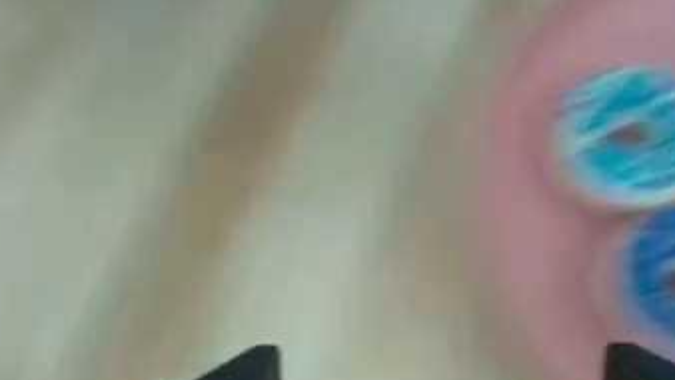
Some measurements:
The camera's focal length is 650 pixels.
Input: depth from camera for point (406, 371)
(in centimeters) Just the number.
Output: 19.8
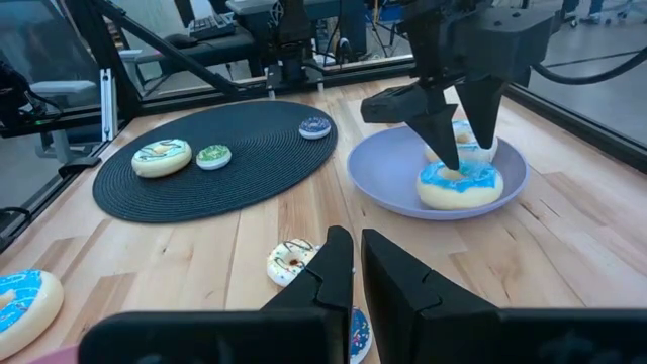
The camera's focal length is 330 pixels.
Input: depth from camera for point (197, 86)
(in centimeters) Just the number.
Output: 78.7
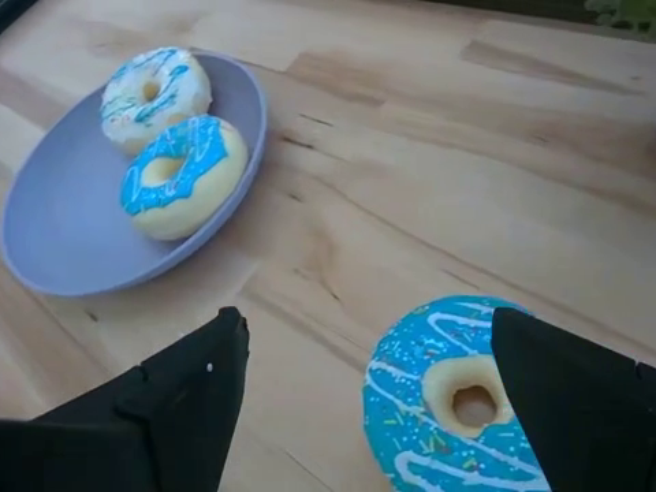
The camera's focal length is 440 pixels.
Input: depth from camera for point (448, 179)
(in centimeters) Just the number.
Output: 23.8
